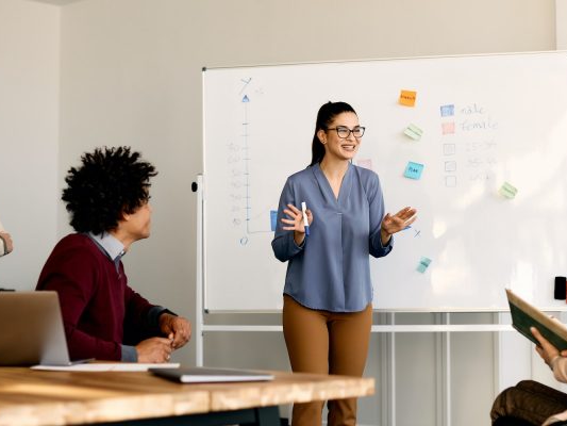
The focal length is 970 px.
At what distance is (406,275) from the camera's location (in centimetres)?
427

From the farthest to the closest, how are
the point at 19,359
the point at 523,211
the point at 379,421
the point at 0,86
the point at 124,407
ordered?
1. the point at 0,86
2. the point at 379,421
3. the point at 523,211
4. the point at 19,359
5. the point at 124,407

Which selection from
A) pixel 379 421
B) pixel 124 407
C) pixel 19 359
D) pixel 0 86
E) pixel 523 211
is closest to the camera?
pixel 124 407

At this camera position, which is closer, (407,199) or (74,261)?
(74,261)

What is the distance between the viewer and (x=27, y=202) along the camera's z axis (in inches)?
246

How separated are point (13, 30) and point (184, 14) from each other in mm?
1221

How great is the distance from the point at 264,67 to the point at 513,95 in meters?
1.16

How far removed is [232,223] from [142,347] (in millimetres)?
2132

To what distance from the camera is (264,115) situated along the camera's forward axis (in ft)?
14.9

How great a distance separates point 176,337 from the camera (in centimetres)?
258

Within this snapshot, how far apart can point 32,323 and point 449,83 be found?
268cm

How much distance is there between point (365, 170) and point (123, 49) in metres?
2.91

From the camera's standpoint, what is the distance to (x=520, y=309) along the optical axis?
2421 millimetres

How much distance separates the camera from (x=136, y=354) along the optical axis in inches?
95.8

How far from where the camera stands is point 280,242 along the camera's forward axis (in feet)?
11.5

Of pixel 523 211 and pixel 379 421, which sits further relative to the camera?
pixel 379 421

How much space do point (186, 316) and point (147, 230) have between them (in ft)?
10.1

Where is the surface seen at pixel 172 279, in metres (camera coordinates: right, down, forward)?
(-0.65, 0.39, 5.75)

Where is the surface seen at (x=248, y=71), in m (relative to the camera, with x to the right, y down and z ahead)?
(-0.16, -0.66, 4.57)

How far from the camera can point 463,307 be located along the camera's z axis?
4191 millimetres

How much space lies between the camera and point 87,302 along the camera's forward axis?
7.96 feet

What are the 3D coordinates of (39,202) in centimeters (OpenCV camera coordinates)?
(-156, -7, 630)
